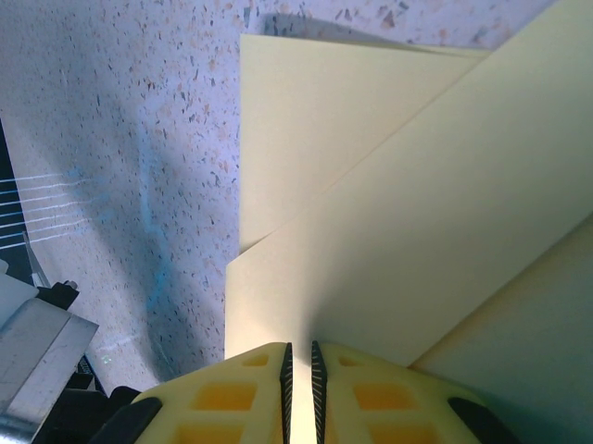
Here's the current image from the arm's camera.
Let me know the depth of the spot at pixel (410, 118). 62 mm
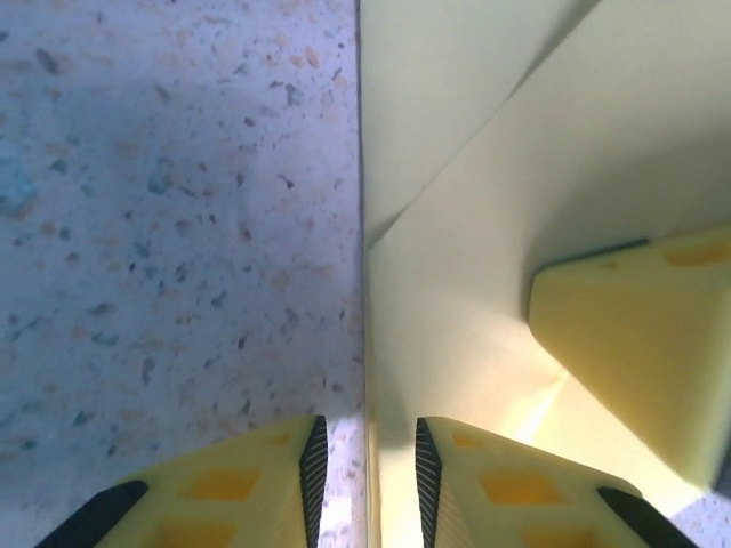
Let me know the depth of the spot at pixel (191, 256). 79 mm
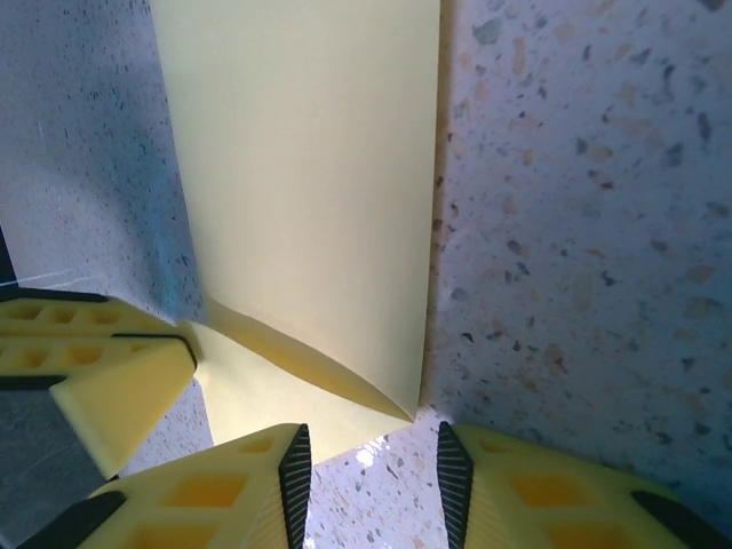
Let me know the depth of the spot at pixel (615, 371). 67 mm
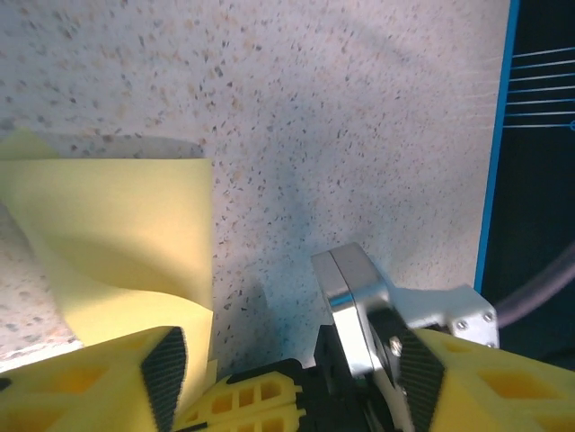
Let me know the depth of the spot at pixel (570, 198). 515 mm
